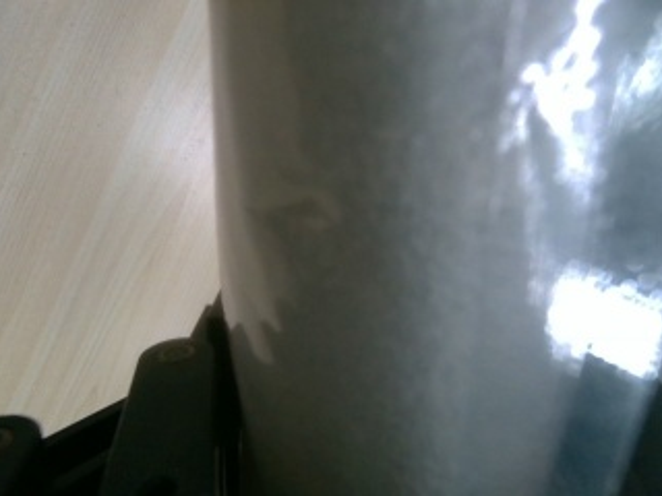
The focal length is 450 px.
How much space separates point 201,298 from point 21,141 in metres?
0.219

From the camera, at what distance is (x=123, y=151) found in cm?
22.3

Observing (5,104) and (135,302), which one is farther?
(135,302)

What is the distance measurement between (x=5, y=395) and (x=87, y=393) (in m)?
0.068

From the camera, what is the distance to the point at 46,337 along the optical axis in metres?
0.230

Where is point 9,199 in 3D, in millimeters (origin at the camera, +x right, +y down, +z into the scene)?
(-131, -20, 178)

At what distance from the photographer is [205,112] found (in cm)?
27.2

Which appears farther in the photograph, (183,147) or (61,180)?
(183,147)

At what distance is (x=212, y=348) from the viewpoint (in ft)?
0.246

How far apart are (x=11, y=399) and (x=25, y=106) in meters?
0.153

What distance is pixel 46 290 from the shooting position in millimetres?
216

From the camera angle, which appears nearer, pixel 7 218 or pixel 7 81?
pixel 7 81

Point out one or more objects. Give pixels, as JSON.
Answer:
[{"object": "bag", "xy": [418, 249]}]

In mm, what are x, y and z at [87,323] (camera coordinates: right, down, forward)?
(-141, 44, 256)

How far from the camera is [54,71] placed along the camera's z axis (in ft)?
0.565

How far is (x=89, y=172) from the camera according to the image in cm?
21.0

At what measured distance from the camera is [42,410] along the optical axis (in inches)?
9.95

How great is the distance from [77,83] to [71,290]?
0.352 ft
